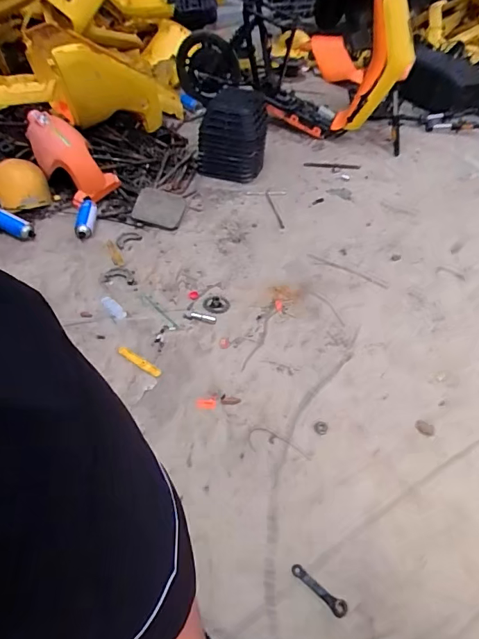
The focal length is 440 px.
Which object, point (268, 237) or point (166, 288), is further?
point (268, 237)

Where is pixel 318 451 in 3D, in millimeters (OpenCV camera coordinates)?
(199, 329, 1103)

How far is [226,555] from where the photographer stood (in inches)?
36.16

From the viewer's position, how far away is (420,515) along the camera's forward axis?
1.006 metres

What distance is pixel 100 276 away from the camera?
1447mm

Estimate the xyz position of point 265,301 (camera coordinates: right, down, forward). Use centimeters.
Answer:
(8.5, -6.0, 144.5)

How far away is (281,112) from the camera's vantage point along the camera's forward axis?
2.341 m

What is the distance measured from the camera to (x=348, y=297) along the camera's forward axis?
1.512 meters

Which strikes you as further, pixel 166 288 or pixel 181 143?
pixel 181 143

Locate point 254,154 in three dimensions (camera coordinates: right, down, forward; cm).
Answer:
(6.5, -71.3, 191.0)

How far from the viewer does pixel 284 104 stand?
2337 millimetres

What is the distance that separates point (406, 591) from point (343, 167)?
6.012 ft

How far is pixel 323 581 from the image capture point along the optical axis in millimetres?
892

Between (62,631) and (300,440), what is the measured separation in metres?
0.881

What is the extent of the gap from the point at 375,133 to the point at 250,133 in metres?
0.971

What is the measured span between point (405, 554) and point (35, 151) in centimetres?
173.0

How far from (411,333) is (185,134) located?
4.938 ft

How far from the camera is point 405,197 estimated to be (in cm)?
201.2

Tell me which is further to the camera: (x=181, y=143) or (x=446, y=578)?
(x=181, y=143)

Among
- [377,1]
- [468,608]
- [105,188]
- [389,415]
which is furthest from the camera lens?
[377,1]

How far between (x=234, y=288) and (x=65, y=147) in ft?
2.683

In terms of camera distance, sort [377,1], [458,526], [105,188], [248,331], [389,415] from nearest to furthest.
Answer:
1. [458,526]
2. [389,415]
3. [248,331]
4. [105,188]
5. [377,1]

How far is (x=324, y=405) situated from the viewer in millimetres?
1188
